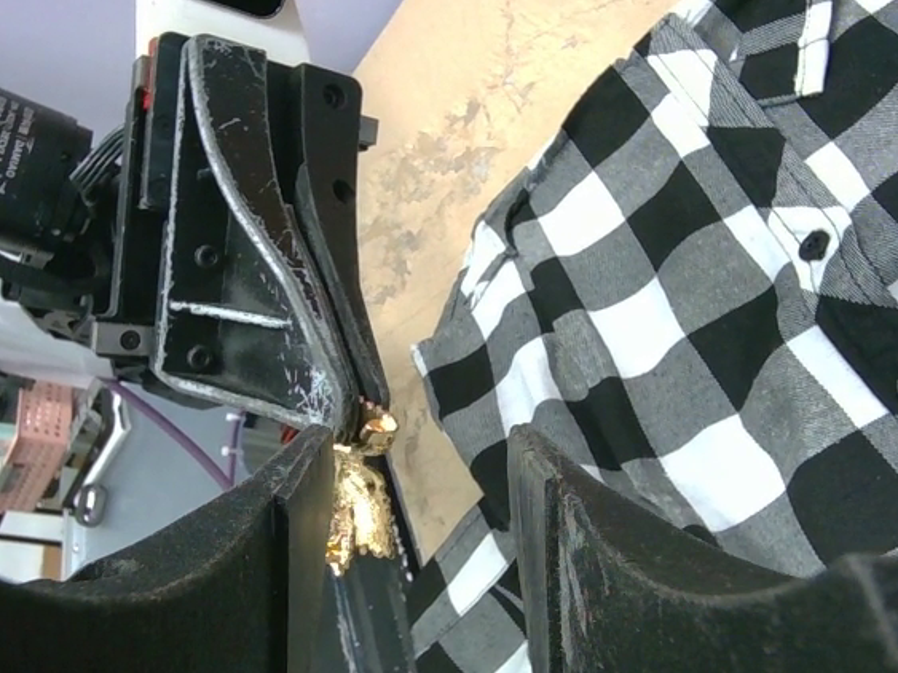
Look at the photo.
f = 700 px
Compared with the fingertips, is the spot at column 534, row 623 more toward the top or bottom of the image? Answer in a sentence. The spot at column 534, row 623 is closer to the bottom edge than the fingertips.
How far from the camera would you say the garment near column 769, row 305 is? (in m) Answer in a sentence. The distance from the camera to the garment near column 769, row 305 comes out to 0.276 metres.
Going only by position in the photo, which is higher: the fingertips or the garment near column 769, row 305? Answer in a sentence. In the photo, the garment near column 769, row 305 appears higher than the fingertips.
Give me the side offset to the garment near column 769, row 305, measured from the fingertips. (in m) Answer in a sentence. Compared with the fingertips, the garment near column 769, row 305 sits off to the side by 0.138 metres right.
